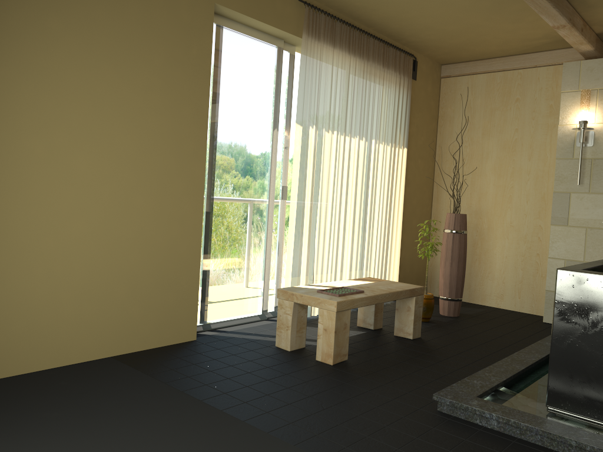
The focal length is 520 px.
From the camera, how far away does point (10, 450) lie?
198 cm

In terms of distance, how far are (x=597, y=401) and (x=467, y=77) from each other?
412 cm

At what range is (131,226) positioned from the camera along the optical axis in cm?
319

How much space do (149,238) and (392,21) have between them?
293cm

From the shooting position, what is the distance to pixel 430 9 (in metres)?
4.33

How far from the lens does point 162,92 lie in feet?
10.8

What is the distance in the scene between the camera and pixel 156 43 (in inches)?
127

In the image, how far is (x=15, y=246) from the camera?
2.70 metres

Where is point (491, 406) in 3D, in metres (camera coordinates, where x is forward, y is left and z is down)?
(2.51, -0.92, 0.91)

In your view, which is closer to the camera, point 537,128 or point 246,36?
point 246,36

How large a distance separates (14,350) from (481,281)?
4.51 meters

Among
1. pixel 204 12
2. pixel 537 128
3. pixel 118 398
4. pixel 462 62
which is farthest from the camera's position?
pixel 462 62

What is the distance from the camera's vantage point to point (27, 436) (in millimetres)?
2098

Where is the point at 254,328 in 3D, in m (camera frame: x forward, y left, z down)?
(4.05, 0.37, 0.85)

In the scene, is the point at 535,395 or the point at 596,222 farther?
the point at 596,222

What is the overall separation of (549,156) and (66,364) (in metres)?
4.65

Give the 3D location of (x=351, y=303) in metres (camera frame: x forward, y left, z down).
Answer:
(3.35, -0.32, 0.55)

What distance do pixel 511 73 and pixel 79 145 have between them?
4419 millimetres

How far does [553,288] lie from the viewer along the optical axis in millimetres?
4857

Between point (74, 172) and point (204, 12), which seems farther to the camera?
point (204, 12)

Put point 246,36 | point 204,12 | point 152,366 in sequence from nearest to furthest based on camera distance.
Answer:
point 152,366, point 204,12, point 246,36

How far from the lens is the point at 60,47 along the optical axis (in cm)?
280

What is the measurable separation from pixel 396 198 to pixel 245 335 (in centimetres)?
234
